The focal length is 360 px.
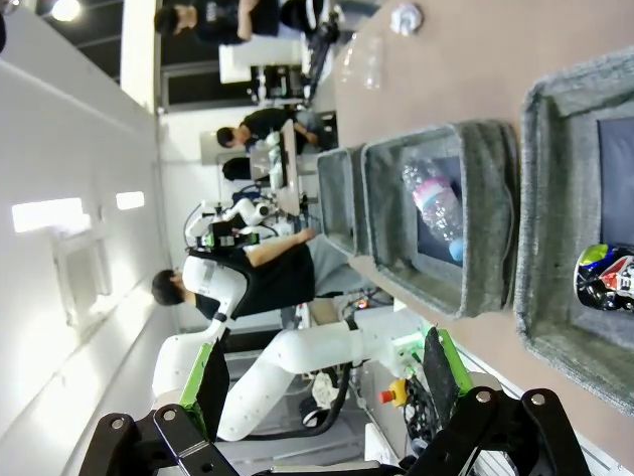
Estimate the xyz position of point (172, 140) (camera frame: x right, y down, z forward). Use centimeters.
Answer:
(-239.2, -163.5, 567.8)

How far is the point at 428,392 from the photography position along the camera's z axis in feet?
2.855

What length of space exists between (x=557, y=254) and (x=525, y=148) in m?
0.099

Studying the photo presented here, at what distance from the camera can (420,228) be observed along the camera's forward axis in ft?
1.968

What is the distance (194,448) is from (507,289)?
0.399 meters

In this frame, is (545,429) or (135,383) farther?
(135,383)

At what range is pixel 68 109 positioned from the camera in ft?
8.506

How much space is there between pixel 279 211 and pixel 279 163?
36.2 cm

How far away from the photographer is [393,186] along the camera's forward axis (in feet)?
2.071

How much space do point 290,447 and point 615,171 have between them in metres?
3.884

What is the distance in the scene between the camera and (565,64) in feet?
0.868

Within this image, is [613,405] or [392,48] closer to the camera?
[613,405]

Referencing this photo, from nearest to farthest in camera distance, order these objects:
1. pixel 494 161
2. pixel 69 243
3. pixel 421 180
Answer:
1. pixel 494 161
2. pixel 421 180
3. pixel 69 243

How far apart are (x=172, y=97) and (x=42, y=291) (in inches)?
181.51

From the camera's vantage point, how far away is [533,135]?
25.7cm

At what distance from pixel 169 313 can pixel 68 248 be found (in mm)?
2863

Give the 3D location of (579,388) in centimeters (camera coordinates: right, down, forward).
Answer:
(26.4, 14.9, 28.0)

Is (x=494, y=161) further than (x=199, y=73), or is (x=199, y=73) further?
(x=199, y=73)

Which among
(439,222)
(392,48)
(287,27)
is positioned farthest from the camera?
(287,27)

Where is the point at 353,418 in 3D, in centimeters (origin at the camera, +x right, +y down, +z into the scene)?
(41.0, 197.9, 372.0)

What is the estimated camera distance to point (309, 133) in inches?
109.96

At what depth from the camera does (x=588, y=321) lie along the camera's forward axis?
0.256 metres

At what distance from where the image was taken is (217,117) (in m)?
5.744
